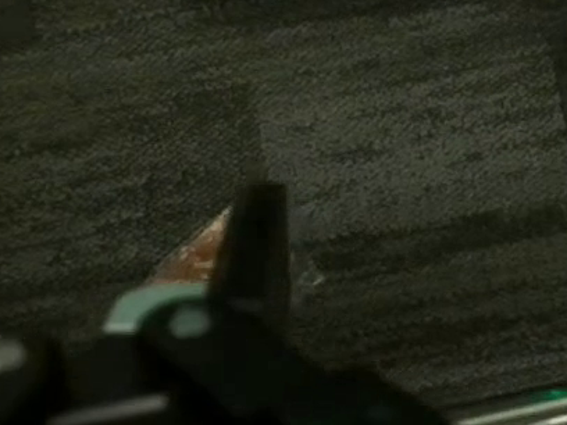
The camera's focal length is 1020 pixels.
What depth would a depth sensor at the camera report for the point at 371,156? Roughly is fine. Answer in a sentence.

It's roughly 94 cm from the lens.

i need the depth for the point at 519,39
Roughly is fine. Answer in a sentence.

The point at 519,39 sits about 93 cm away.

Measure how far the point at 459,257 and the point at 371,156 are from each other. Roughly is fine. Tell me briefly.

Close to 12 cm.

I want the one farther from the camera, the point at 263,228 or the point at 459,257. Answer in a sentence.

The point at 459,257 is farther.

